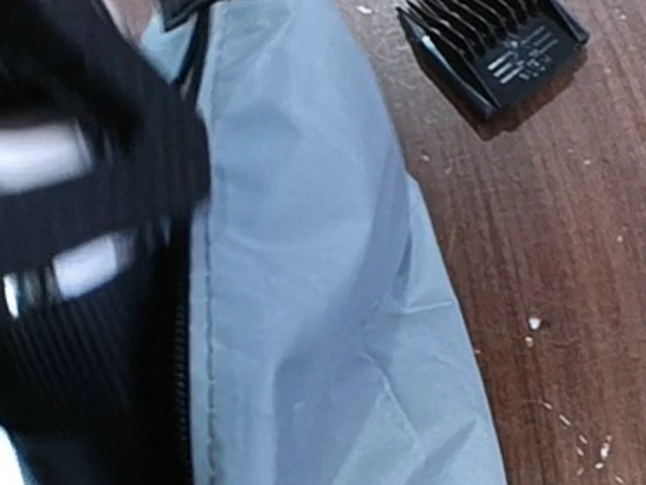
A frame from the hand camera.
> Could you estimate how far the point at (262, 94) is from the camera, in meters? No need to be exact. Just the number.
0.10
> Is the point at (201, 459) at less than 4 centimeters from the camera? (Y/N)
N
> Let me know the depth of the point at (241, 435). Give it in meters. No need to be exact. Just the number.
0.08
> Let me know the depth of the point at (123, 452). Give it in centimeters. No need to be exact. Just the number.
8
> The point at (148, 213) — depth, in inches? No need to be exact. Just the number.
3
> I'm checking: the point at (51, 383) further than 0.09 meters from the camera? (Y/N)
N
